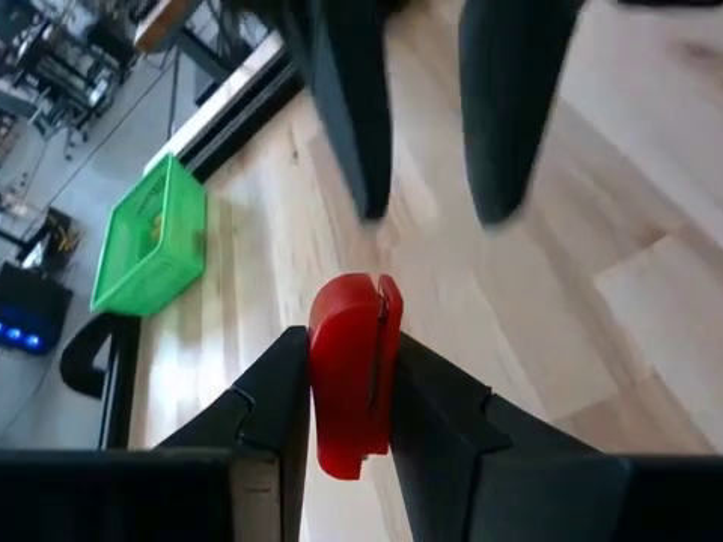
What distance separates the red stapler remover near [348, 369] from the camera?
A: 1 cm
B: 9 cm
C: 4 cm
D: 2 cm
B
